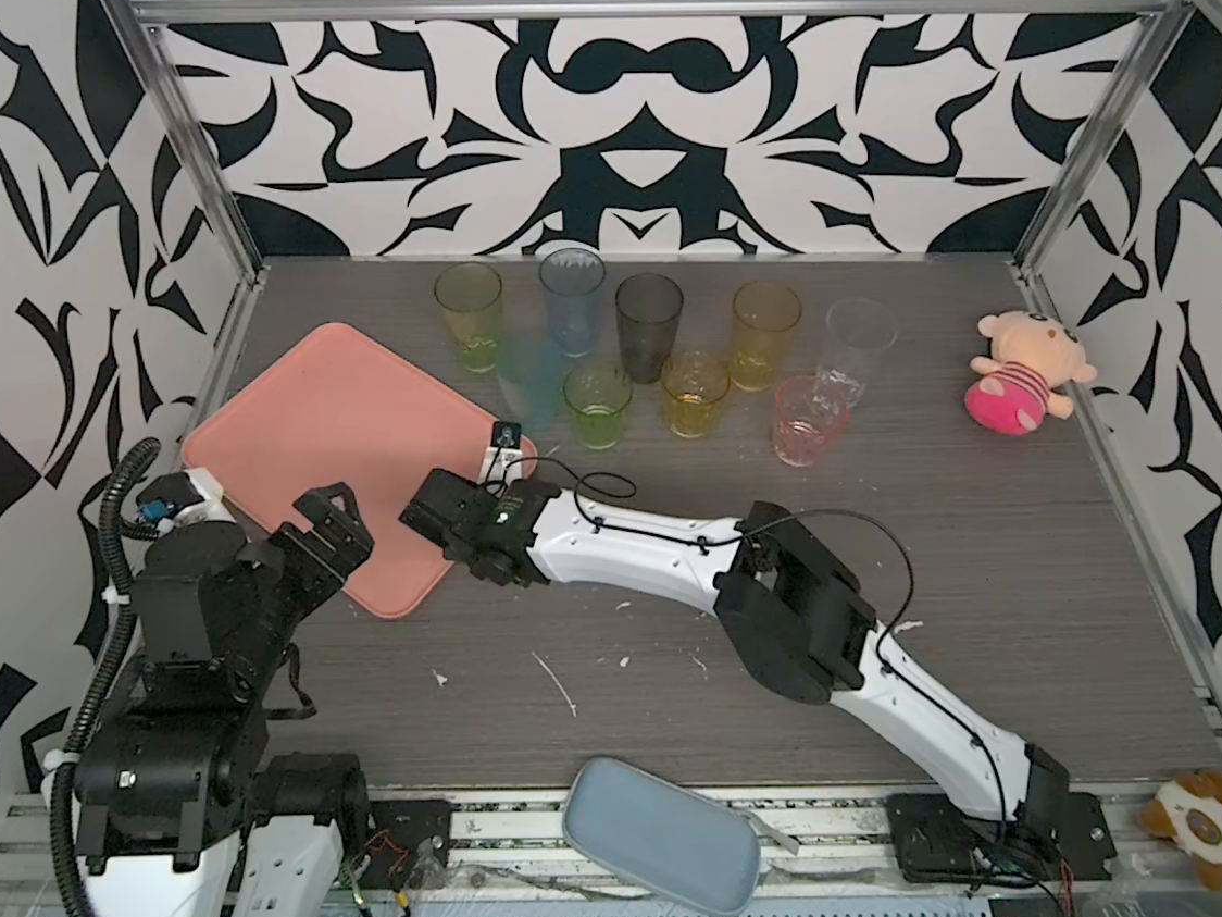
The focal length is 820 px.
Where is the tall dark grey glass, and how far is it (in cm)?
(649, 306), 102.2 cm
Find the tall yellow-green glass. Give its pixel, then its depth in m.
(468, 293), 1.015 m
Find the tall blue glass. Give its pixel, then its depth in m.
(572, 277), 1.066 m
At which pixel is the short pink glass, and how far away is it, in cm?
(811, 409), 103.1 cm
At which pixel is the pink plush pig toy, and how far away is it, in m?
(1031, 364), 1.040 m
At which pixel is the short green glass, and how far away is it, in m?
(595, 392), 1.060 m
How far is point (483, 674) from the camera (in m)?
0.862
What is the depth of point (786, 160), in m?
1.173
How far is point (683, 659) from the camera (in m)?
0.869
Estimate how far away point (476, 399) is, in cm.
106.5
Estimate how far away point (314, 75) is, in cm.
104.6
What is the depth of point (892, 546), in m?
0.580
